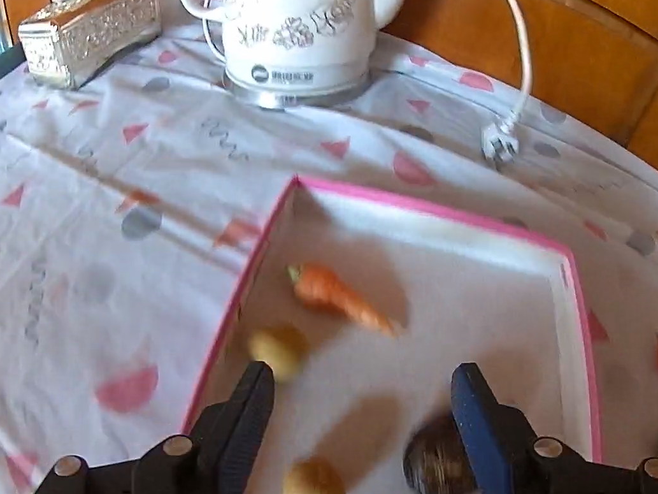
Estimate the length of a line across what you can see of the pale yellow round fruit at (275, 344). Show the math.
Physical size: about 2.7 cm
Endpoints: (258, 329), (301, 367)
Size in the image = sqrt((301 - 258)^2 + (367 - 329)^2) = 57 px
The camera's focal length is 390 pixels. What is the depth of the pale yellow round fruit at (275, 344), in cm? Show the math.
Depth = focal length * physical size / size in the image = 390 * 2.7 / 57 = 18.5 cm
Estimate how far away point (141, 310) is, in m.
0.193
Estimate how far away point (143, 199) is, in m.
0.241
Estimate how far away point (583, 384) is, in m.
0.179
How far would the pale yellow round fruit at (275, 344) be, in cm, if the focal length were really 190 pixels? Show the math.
Depth = focal length * physical size / size in the image = 190 * 2.7 / 57 = 9.0 cm
